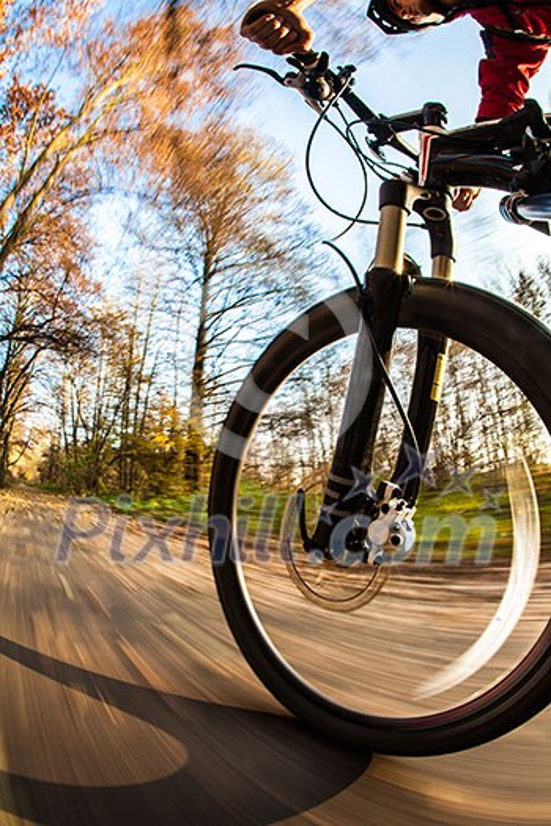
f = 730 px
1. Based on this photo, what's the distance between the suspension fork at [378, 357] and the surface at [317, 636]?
39.2 cm
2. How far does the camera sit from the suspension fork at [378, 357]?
96.2 cm
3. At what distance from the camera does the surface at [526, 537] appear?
95.0 cm
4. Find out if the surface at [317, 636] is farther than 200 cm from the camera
No
